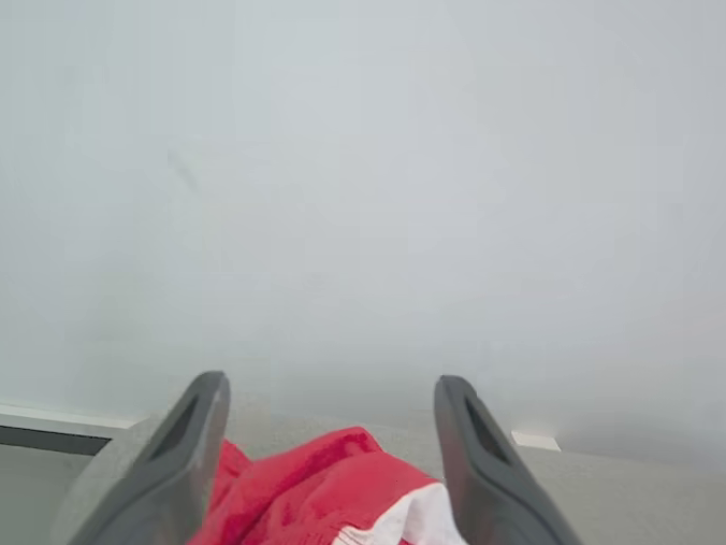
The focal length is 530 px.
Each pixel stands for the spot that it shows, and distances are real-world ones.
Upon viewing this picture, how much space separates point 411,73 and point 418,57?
0.013m

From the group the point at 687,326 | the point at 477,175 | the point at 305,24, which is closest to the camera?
the point at 305,24

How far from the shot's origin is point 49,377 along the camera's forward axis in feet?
1.982

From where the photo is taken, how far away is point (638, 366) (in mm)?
676

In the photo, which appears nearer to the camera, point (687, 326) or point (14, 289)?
point (14, 289)

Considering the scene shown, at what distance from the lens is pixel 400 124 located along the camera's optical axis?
0.502m

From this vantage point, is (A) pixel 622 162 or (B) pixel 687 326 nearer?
(A) pixel 622 162

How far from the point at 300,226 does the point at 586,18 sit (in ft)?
1.005

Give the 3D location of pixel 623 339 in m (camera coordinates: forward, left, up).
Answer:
(0.649, -0.319, -0.082)

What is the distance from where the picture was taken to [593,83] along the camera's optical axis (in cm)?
50.0

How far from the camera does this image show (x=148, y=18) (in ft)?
1.452

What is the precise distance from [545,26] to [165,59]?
318 millimetres

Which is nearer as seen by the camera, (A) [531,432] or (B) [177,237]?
(B) [177,237]

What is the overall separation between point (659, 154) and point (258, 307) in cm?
43.6

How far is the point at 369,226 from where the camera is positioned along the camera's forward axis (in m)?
0.550

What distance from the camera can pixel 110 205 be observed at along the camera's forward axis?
51.1 centimetres

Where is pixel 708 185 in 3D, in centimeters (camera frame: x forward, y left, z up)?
(55.6, -34.8, 8.7)

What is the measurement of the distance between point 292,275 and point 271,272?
0.023 metres

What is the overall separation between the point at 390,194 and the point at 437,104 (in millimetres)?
90

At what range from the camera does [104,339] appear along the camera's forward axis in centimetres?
58.6

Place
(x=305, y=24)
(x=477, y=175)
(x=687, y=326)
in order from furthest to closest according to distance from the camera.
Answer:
(x=687, y=326) → (x=477, y=175) → (x=305, y=24)

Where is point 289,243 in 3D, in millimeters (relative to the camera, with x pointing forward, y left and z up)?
(550, 78, 29)

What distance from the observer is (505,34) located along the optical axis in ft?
1.559
